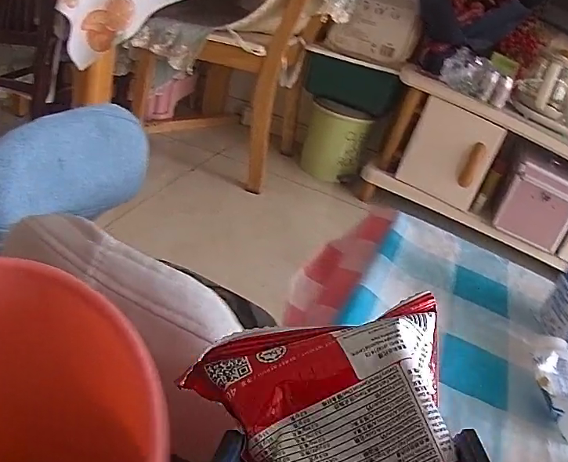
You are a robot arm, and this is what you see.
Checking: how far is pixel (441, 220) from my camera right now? Around 145 centimetres.
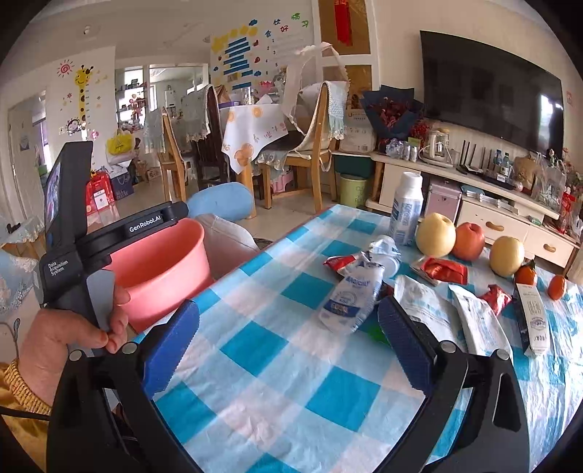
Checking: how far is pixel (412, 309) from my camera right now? Around 20 centimetres.
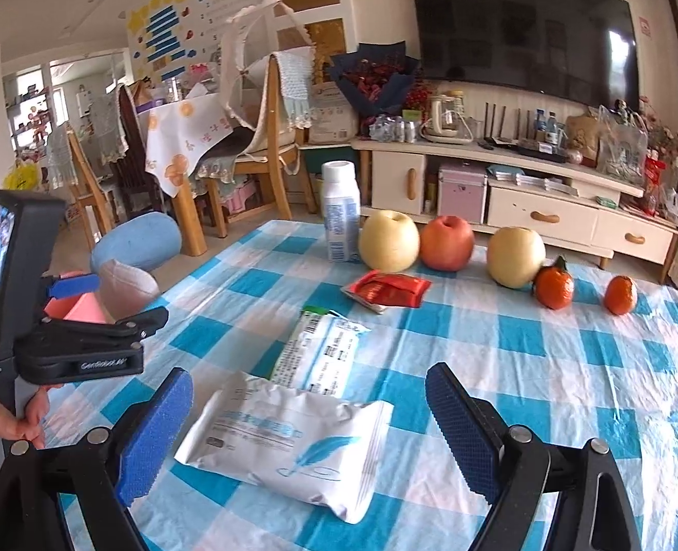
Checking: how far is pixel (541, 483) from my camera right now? Around 5 centimetres.
